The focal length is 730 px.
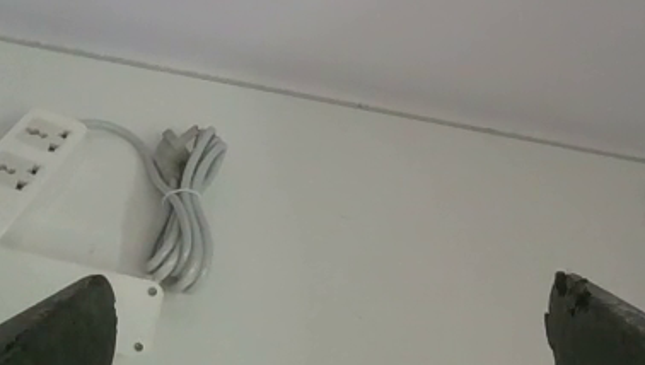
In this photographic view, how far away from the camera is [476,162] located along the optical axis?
789 millimetres

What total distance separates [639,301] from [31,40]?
25.09 inches

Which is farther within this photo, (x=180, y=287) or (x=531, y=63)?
(x=531, y=63)

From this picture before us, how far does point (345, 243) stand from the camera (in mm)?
630

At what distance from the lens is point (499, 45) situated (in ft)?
2.60

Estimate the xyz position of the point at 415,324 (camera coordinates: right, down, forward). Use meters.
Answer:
(0.074, 0.114, 0.582)

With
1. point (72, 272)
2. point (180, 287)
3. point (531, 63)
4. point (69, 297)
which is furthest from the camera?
point (531, 63)

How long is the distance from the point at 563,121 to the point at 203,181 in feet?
1.56

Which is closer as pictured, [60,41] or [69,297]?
[69,297]

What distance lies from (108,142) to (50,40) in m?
0.16

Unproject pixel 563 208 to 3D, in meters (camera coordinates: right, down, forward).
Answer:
(0.257, 0.028, 0.775)

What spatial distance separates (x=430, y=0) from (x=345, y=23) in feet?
0.29

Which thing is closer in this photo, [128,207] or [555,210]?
[128,207]

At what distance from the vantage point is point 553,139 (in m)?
0.89

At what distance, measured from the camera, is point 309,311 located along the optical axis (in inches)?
22.07

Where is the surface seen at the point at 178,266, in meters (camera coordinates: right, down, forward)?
(-0.103, 0.061, 0.527)

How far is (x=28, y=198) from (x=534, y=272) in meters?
0.44

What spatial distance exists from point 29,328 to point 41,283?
0.37 metres

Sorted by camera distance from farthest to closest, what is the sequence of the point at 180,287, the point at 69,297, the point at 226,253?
the point at 226,253
the point at 180,287
the point at 69,297

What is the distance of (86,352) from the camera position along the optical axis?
5.18 inches

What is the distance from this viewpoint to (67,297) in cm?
12.8

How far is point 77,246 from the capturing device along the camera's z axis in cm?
53.8

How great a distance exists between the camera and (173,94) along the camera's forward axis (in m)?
0.72
